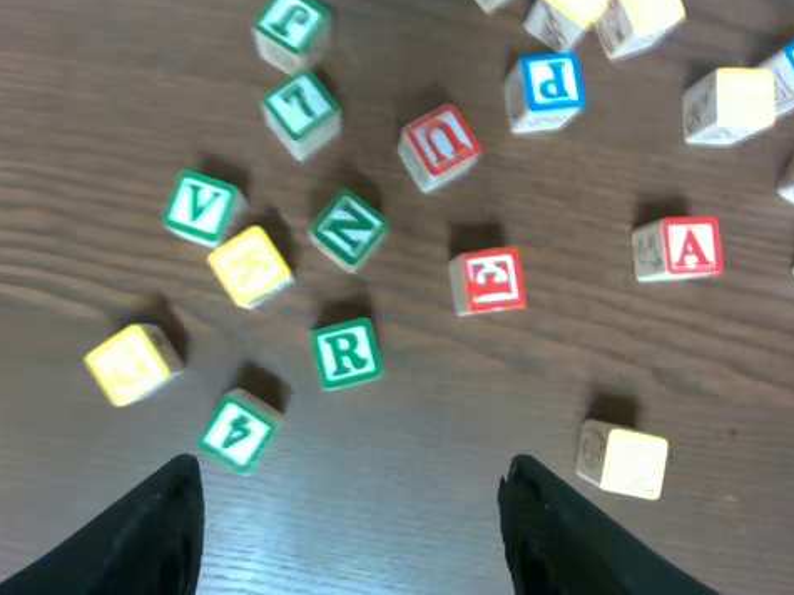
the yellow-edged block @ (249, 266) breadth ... 0.03 m
